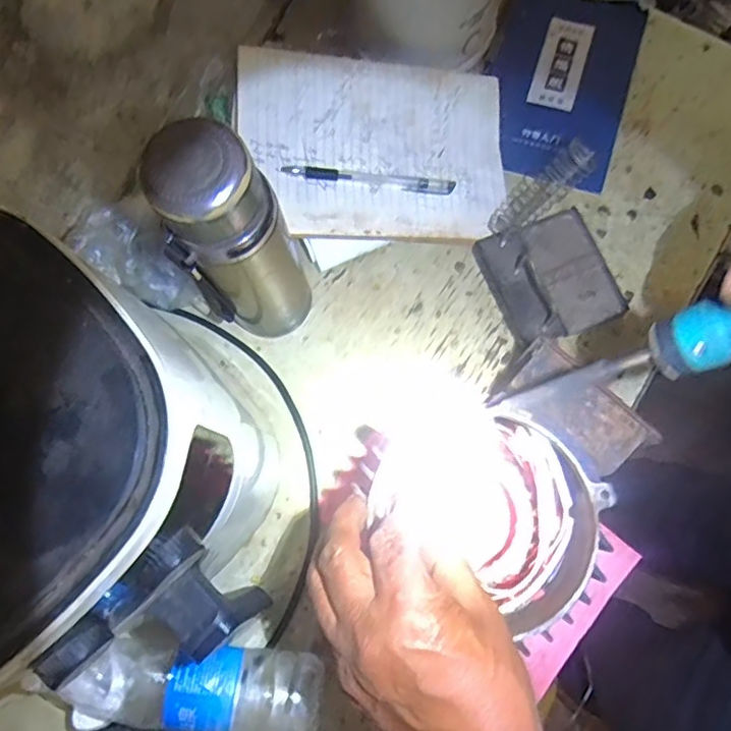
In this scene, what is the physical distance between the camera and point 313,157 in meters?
0.550

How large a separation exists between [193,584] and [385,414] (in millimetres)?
225

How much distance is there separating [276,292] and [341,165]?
0.142 meters

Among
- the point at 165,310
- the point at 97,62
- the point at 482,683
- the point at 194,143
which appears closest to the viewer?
the point at 482,683

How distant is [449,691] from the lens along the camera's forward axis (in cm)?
28.3

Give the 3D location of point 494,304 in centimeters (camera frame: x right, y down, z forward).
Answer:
(11.8, -5.5, 56.0)

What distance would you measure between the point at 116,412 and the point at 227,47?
1.503ft

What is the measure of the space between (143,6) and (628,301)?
18.77 inches

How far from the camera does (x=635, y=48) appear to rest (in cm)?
59.5

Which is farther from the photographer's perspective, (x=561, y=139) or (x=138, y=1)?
(x=561, y=139)

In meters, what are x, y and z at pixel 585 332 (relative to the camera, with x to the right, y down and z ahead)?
(0.199, -0.030, 0.551)

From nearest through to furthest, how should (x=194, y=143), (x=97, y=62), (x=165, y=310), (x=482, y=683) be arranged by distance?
(x=482, y=683), (x=194, y=143), (x=97, y=62), (x=165, y=310)

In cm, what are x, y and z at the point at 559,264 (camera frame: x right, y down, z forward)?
(17.9, -9.4, 56.5)

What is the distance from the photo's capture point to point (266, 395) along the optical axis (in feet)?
1.819

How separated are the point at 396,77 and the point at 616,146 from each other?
0.724ft

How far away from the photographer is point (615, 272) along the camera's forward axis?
1.824 feet

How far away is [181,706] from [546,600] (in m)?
0.265

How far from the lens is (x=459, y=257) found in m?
0.571

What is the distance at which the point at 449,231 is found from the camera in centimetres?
56.2

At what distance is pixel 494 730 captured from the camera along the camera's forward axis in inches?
11.05

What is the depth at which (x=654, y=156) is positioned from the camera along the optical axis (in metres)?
0.573

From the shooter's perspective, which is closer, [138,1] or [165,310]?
[138,1]

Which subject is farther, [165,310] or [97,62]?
[165,310]
